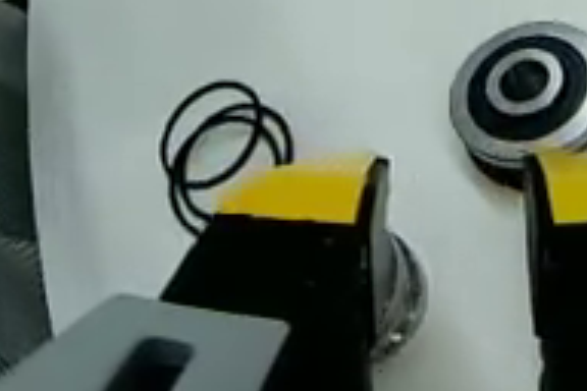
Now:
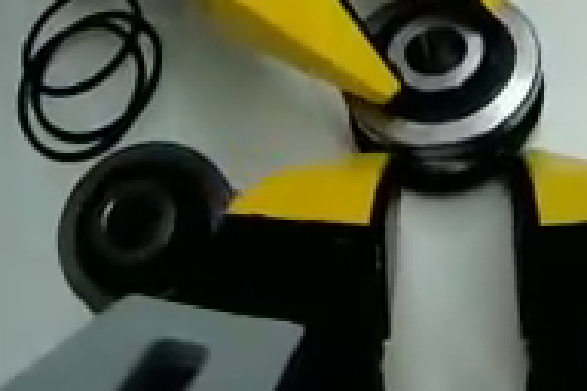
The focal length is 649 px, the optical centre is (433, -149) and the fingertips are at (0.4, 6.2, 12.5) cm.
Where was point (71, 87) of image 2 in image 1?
[213, 178]
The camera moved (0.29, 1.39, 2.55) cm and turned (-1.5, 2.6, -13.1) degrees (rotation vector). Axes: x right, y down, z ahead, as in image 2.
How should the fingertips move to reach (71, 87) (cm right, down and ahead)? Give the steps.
Same point in image 1: (213, 178)
Lens distortion: too large to triangulate
Estimated depth ≈ 15.1 cm
Right of the camera ≈ -10.0 cm
Down from the camera ≈ 6.5 cm
Offset = (right, down, depth) - fingertips = (-10.0, 6.5, 15.1) - (0.4, 6.2, 12.5) = (-10.4, 0.3, 2.6) cm
If I closed now, would that point be between the fingertips? no
